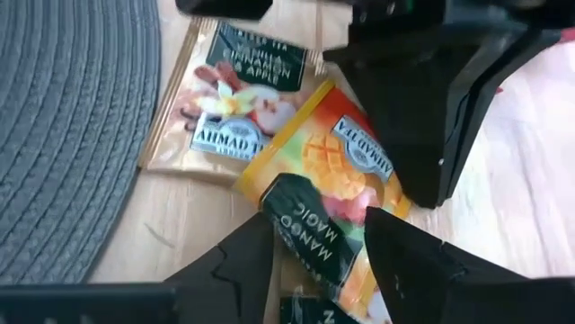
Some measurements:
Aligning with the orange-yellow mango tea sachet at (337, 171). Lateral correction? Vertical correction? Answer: right 0.8 cm / up 1.5 cm
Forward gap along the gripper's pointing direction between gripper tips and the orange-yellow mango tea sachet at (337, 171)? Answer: 0.8 cm
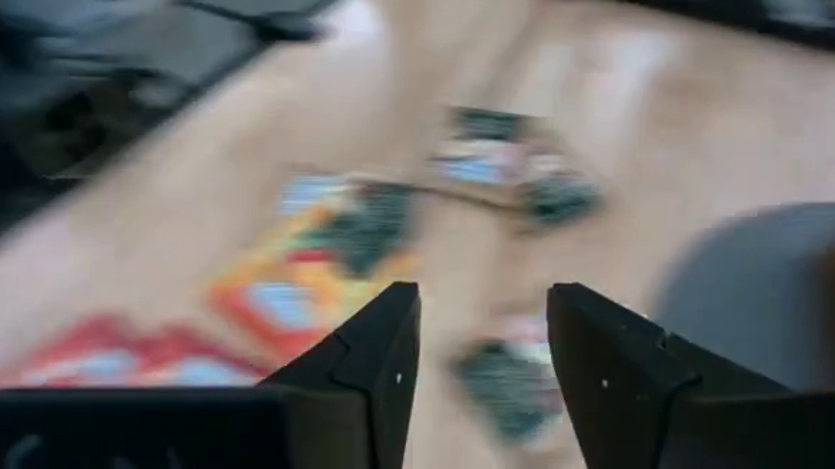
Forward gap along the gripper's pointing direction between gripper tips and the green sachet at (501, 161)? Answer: 19.2 cm
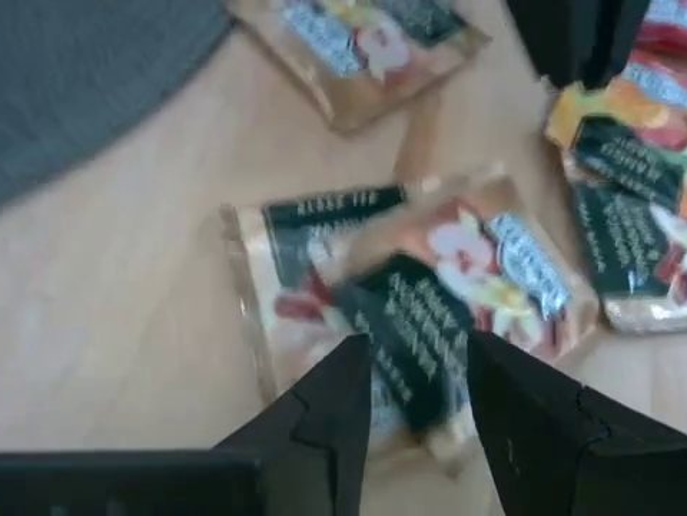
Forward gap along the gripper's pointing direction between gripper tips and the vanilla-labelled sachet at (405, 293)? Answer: 1.5 cm
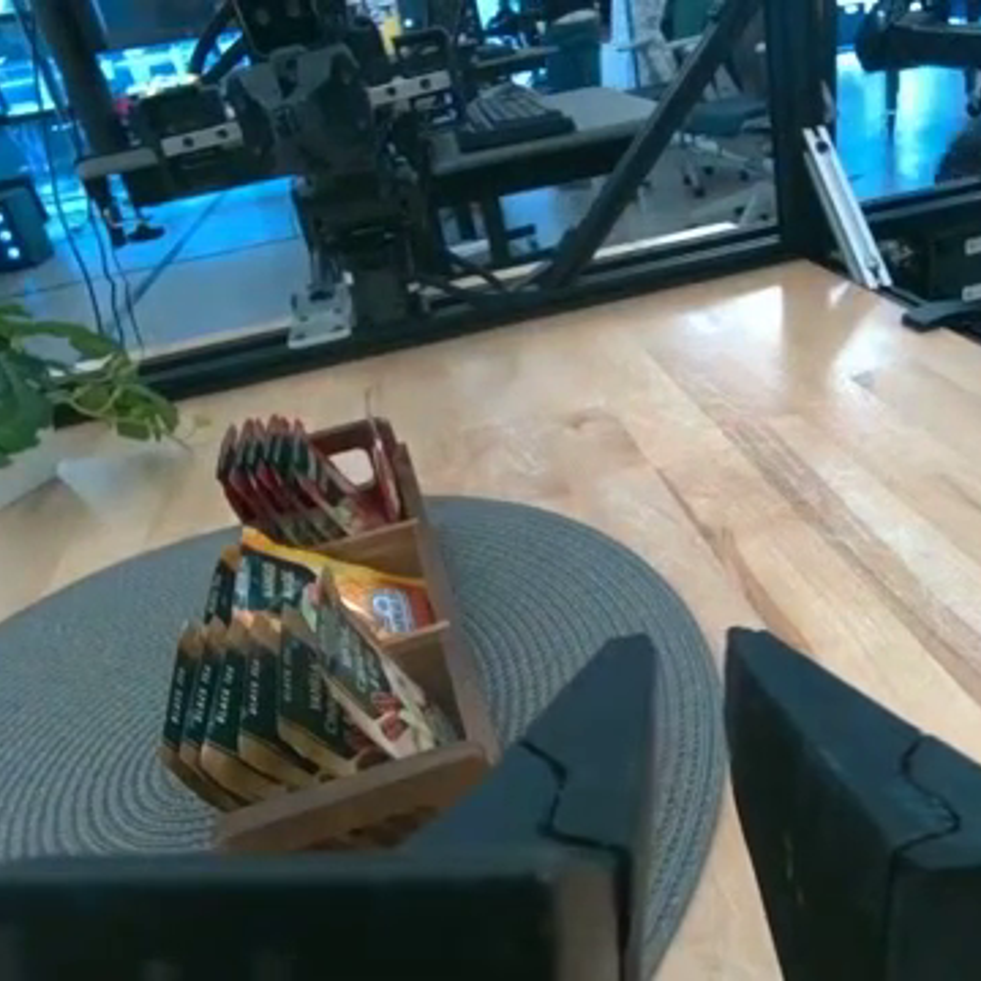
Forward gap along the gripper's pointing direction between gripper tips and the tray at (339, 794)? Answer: 9.3 cm
